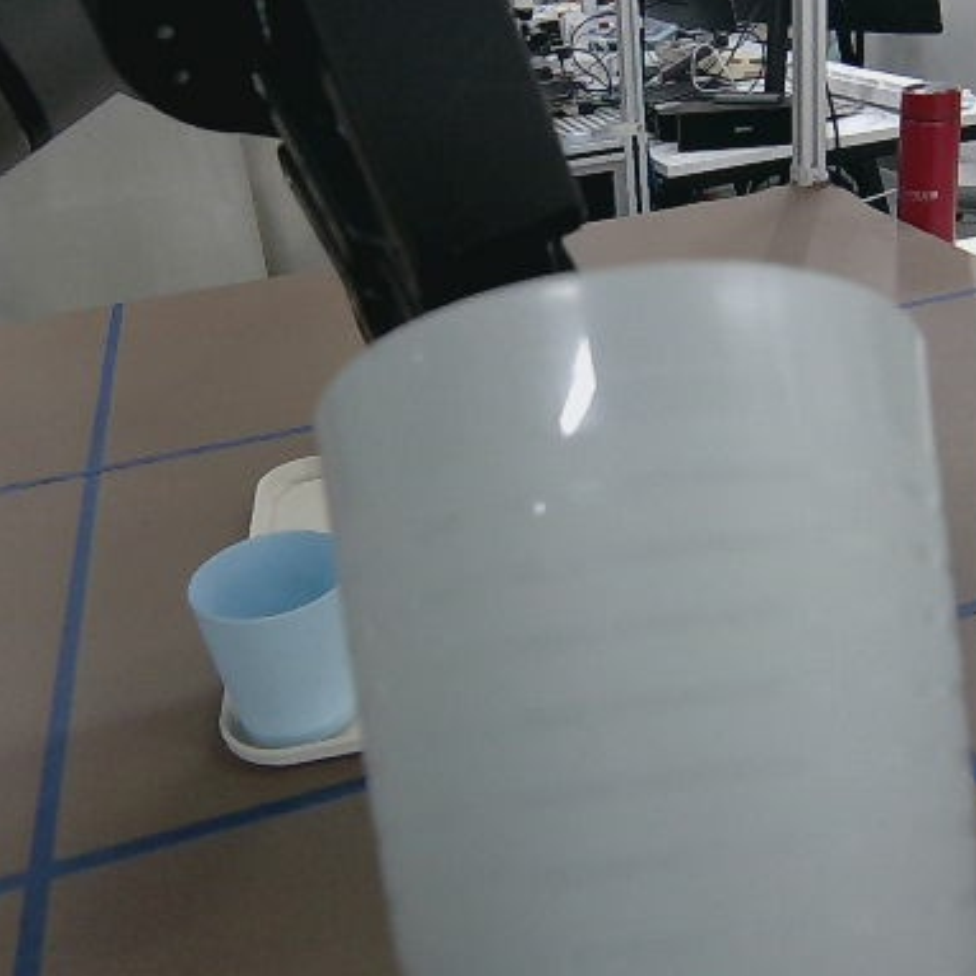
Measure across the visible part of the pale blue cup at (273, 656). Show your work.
Physical span ≈ 10.0 cm
Edges: (257, 537), (285, 744)
Apparent span = √((285 − 257)² + (744 − 537)²) = 209 px
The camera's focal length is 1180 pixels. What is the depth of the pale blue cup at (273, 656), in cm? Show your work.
Depth = focal length × physical span / apparent span = 1180 × 10.0 / 209 = 56.5 cm
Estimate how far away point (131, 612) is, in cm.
69.1
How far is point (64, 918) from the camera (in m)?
0.485
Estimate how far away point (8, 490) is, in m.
0.849
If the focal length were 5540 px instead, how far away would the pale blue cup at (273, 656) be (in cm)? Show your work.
Depth = focal length × physical span / apparent span = 5540 × 10.0 / 209 = 265.1 cm
